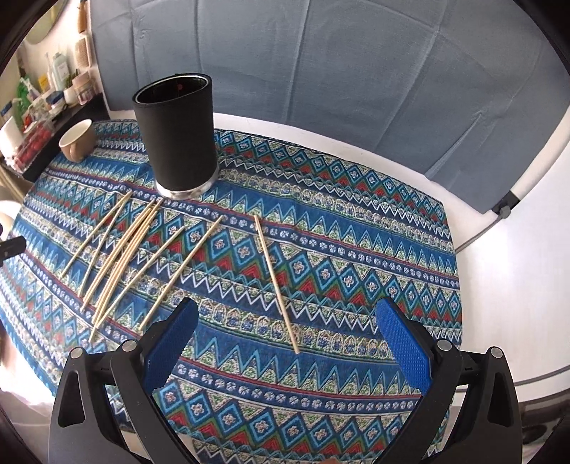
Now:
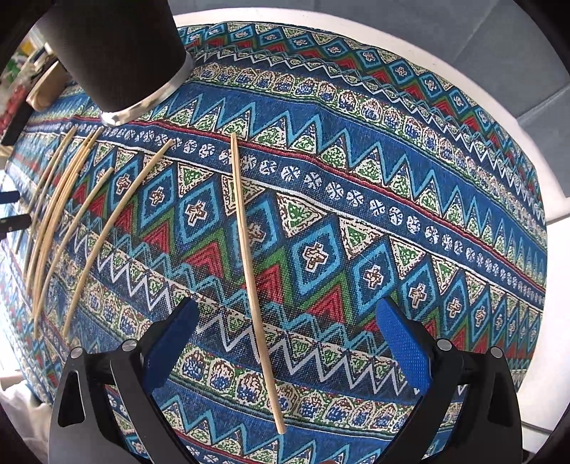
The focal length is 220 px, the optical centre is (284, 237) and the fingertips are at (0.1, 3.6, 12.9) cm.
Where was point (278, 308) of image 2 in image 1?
[286, 288]
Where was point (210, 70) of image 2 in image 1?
[233, 174]
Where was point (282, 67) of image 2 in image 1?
[272, 176]
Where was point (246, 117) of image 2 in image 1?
[259, 207]
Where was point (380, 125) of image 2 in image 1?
[323, 207]
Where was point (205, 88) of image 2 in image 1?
[233, 187]
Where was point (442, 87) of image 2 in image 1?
[362, 173]
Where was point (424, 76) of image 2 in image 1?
[350, 169]
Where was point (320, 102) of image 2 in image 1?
[294, 198]
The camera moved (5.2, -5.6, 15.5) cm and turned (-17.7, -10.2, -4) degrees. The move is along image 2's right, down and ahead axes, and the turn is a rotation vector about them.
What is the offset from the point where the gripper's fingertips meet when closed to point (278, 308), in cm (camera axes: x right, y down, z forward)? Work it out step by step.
Match in image 1: (286, 288)
Lens distortion: small
Corrected for the turn = (286, 288) rotated by (17.7, 10.2, 4) degrees = (324, 221)
Parallax in y = 221 − 308 = -87 px
Pixels from centre = 221 − 237 = -16 px
Depth = (focal length × move down − pixels from centre × move ahead) ÷ parallax = (220 × (-5.6) − (-16) × 15.5) ÷ (-87) = (-1232 − (-248)) ÷ (-87) = -984 ÷ (-87) = 11.3 cm
Right of the camera = (x − centre x) × depth ÷ focal length = (278 − 284) × 11.3 ÷ 220 = -0.3 cm
Down from the camera = (y − centre y) × depth ÷ focal length = (308 − 237) × 11.3 ÷ 220 = 3.6 cm
Offset = (right, down, depth) − fingertips = (-0.3, 3.6, 11.3) − (0.1, 3.6, 12.9) = (-0.4, 0.0, -1.6) cm
Would the fingertips close on that exact spot? yes
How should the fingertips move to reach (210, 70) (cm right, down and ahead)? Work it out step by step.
Match in image 1: (233, 174)
Lens distortion: too large to triangulate
Estimated depth ≈ 14.9 cm
Right of the camera ≈ -6.8 cm
Down from the camera ≈ -15.3 cm
Offset = (right, down, depth) − fingertips = (-6.8, -15.3, 14.9) − (0.1, 3.6, 12.9) = (-6.9, -18.9, 2.0) cm
Would the fingertips close on that exact spot? no
